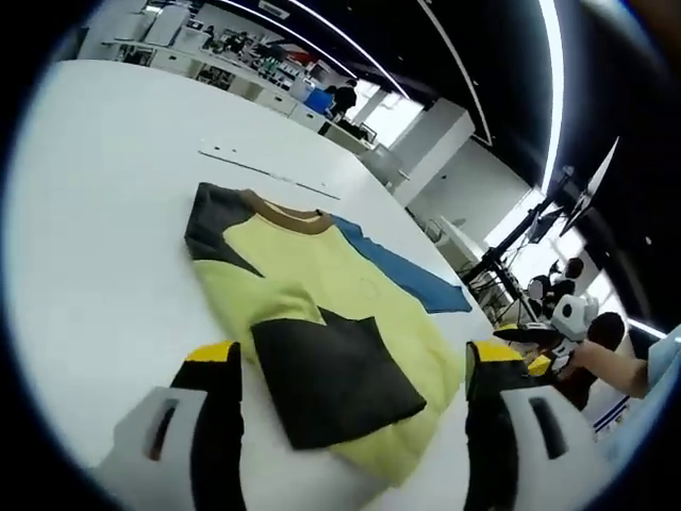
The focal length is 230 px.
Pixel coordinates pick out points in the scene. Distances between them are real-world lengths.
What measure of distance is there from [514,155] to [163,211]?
5.241 metres

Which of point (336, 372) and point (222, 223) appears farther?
point (222, 223)

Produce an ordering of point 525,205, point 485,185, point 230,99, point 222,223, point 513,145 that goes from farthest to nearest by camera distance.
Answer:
point 485,185 → point 525,205 → point 513,145 → point 230,99 → point 222,223

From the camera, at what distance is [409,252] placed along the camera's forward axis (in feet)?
1.623

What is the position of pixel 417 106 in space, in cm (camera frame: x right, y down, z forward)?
(167.9, -362.1, 468.4)

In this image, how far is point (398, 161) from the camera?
2.720 meters

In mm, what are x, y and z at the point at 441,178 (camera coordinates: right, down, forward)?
(2079, -1659, 4737)

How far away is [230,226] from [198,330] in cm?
10.9

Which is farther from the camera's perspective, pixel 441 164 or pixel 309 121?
pixel 441 164

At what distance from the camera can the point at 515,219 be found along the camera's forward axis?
374.8 centimetres

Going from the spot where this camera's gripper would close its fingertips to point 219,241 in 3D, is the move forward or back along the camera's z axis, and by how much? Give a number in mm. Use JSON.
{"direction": "forward", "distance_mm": 31}

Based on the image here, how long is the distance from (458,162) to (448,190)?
74.7 cm

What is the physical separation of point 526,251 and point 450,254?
2780 mm

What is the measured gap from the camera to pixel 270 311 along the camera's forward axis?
137mm

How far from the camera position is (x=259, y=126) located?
0.478 meters

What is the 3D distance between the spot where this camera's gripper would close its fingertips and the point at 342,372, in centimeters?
3.1

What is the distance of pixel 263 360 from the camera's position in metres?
0.113

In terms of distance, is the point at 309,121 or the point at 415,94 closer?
the point at 309,121

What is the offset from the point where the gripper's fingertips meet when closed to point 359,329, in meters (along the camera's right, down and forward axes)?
(0.009, 0.019, 0.065)

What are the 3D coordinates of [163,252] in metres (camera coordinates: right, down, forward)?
(-0.143, 0.002, 0.126)

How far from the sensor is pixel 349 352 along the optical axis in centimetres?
15.1

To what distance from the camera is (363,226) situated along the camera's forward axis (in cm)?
42.8

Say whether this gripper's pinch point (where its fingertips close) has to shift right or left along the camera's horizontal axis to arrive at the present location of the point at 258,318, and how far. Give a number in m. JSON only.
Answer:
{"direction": "left", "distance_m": 0.057}

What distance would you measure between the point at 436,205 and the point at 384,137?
212.7cm

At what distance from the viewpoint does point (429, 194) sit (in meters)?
4.882

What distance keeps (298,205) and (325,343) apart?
0.743 ft

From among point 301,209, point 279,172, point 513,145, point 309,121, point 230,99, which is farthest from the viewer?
point 513,145
